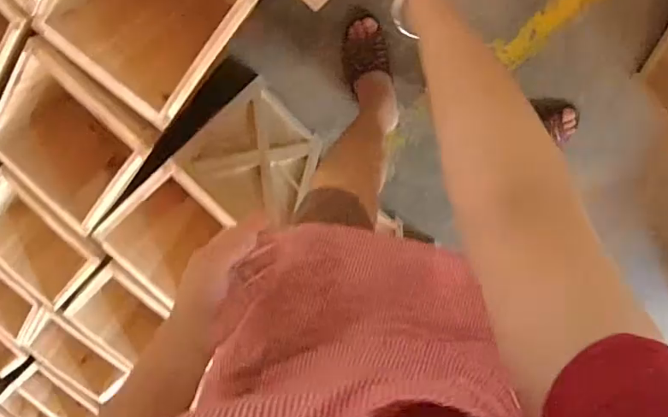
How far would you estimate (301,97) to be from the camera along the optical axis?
1.091 m

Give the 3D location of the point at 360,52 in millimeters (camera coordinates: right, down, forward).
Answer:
(55, -309, 1018)

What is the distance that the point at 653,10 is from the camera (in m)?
0.888

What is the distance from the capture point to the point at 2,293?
3.478 feet

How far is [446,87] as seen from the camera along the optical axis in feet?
1.234

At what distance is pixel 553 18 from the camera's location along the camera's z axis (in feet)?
3.058

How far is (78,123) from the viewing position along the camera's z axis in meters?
0.869

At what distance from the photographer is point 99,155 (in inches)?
34.83

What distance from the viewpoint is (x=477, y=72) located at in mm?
361

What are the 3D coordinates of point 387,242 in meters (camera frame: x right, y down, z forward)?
(0.065, 0.042, 0.637)

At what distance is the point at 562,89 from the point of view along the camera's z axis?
993 millimetres

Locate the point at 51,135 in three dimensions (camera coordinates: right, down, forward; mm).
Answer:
(-513, -119, 853)

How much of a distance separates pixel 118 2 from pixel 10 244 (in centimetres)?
60.5
